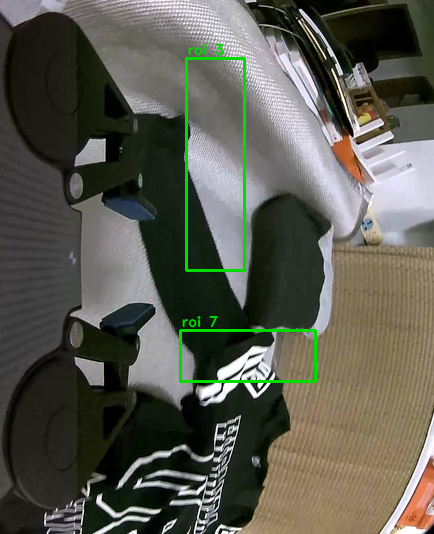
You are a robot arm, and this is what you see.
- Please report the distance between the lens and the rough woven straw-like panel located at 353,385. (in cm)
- 43.8 centimetres
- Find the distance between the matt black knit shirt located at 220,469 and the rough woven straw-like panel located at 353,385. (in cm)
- 32.0 centimetres
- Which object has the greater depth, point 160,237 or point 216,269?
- point 216,269
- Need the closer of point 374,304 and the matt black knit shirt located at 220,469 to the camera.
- the matt black knit shirt located at 220,469
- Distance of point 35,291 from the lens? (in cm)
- 4.5 centimetres
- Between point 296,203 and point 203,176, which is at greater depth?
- point 296,203
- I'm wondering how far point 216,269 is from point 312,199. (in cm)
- 20.2 centimetres
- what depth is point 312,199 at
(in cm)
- 39.5 centimetres
